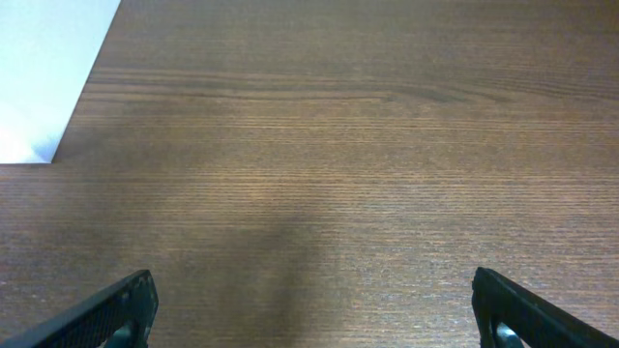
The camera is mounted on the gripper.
**Please report the distance between the lens and the spot at pixel <478, 295>. I need it in cm.**
9.2

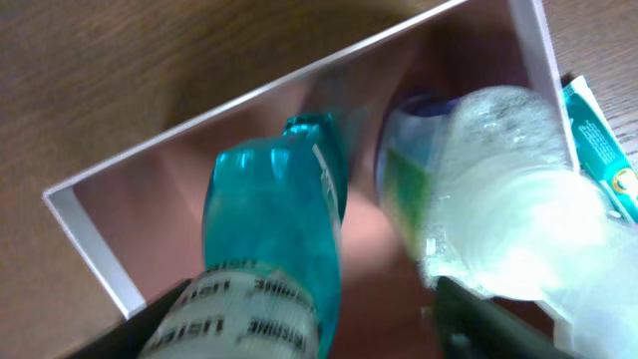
**Please report the distance between the lens and the spot at pixel <151, 61>. I need it in cm.**
19.9

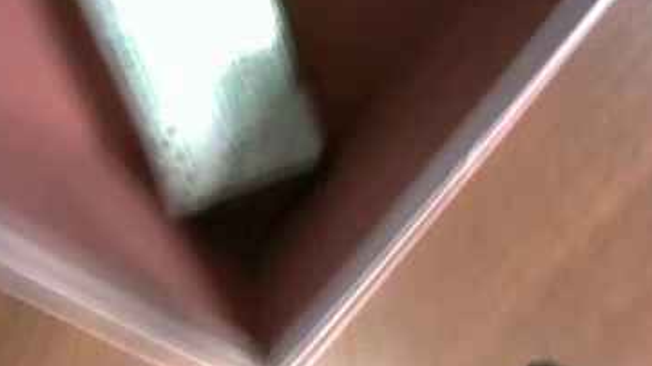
**Please report the distance between the lens and the spot at pixel <647, 245>. I need it in cm.**
26.1

